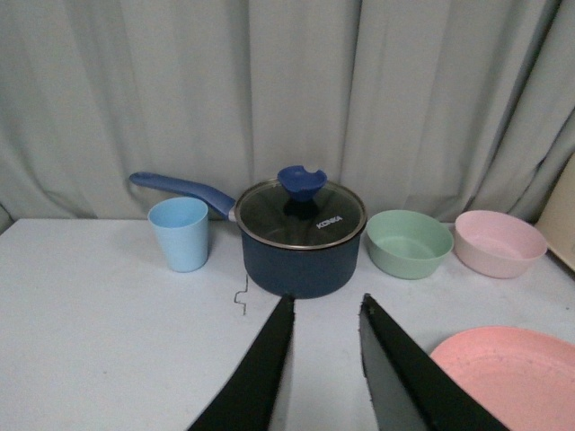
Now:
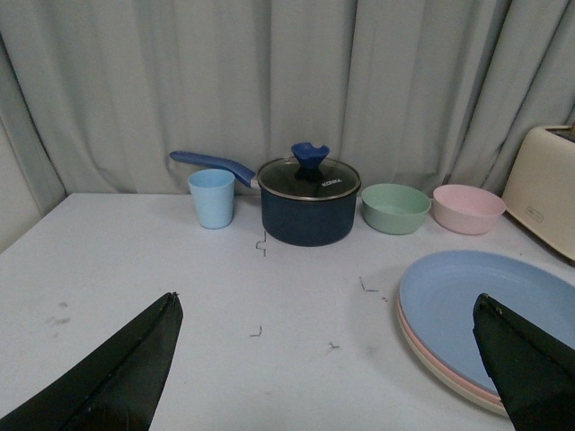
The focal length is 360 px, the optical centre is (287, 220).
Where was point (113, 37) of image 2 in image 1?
[39, 30]
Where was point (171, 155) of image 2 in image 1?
[131, 178]
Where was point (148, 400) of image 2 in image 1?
on the gripper
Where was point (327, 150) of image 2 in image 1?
[324, 178]
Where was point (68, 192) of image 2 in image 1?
[14, 218]
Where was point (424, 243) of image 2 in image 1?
[445, 292]
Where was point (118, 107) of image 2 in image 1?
[57, 121]
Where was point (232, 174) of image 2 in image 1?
[205, 205]
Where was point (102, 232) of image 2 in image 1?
[45, 277]
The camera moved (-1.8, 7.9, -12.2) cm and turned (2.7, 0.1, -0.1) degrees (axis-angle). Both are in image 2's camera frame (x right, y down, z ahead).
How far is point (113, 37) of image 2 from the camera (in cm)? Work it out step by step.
Match in image 1: (39, 30)
Lens distortion: small
Without the rotation = (39, 30) rotated by (-2.7, -0.1, 0.1) degrees = (44, 51)
Disparity in x = 44 - 113 = -69 px
Pixels from centre = 44 - 287 = -243 px
Depth = (focal length · move right - pixels from centre · move ahead) / disparity = (360 · (-1.8) - (-243) · (-12.2)) / (-69) = (-648 - 2964.6) / (-69) = -3612.6 / (-69) = 52.4 cm
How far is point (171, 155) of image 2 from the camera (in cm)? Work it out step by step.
Match in image 1: (131, 178)
Lens distortion: small
Without the rotation = (131, 178) rotated by (-2.7, -0.1, 0.1) degrees = (131, 195)
Disparity in x = 131 - 171 = -40 px
Pixels from centre = 131 - 287 = -156 px
Depth = (focal length · move right - pixels from centre · move ahead) / disparity = (360 · (-1.8) - (-156) · (-12.2)) / (-40) = (-648 - 1903.2) / (-40) = -2551.2 / (-40) = 63.8 cm
